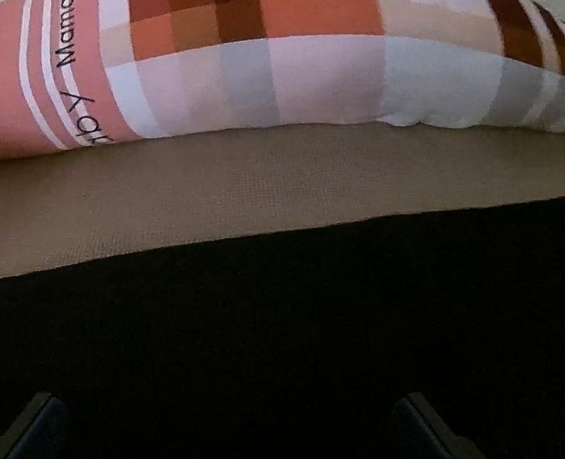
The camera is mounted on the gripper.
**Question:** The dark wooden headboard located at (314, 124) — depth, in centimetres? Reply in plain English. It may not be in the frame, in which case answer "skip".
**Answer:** skip

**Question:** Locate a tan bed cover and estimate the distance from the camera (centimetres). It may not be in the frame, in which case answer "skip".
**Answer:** (167, 184), 27.1cm

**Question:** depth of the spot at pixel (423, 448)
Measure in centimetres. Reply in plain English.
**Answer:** 8.4cm from the camera.

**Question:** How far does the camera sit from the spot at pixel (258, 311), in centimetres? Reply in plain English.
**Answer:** The camera is 19.6cm from the spot at pixel (258, 311).

